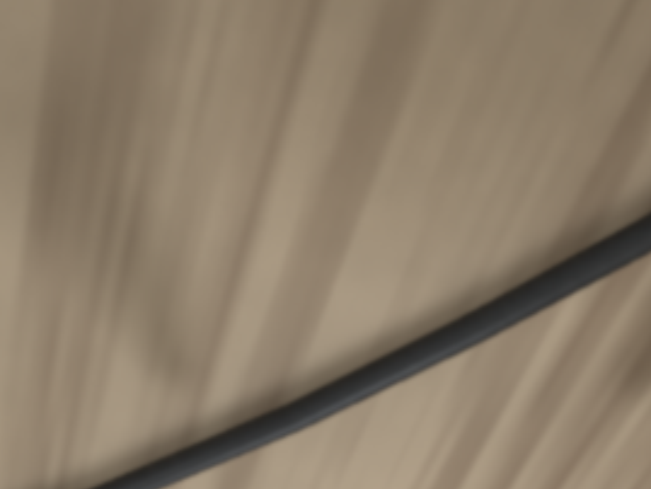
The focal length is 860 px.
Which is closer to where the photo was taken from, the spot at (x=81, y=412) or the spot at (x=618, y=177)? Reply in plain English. The spot at (x=618, y=177) is nearer.
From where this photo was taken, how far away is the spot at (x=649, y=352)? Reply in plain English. About 14 centimetres.
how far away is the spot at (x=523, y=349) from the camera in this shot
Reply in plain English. Estimated at 14 centimetres.
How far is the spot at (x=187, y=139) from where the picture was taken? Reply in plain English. Roughly 13 centimetres from the viewpoint.
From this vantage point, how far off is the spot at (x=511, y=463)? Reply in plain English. Its depth is about 16 centimetres.
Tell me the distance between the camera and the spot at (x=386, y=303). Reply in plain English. It's 14 centimetres away.
